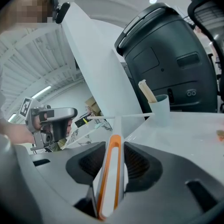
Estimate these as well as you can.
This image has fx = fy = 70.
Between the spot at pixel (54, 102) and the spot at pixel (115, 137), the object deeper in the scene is the spot at pixel (54, 102).
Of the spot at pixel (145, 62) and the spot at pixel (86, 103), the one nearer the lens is the spot at pixel (145, 62).
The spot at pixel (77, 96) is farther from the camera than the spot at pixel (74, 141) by 307 centimeters.
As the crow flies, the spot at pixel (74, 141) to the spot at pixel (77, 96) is 370 centimeters.
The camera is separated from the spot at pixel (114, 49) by 38 centimeters.
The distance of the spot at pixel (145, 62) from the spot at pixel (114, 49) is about 26 centimeters.
